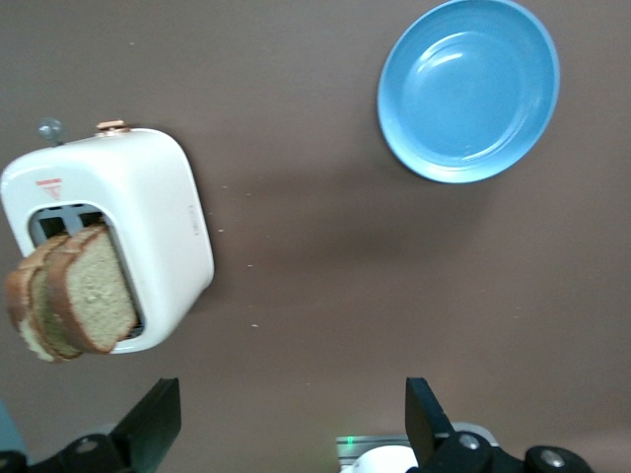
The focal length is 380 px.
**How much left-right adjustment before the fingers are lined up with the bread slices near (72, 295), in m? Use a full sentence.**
The lateral shift required before the jaws line up with the bread slices near (72, 295) is 0.198 meters left.

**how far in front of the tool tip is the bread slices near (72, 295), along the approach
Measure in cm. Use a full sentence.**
The remaining forward travel before the fingers are even with the bread slices near (72, 295) is 15.5 centimeters.

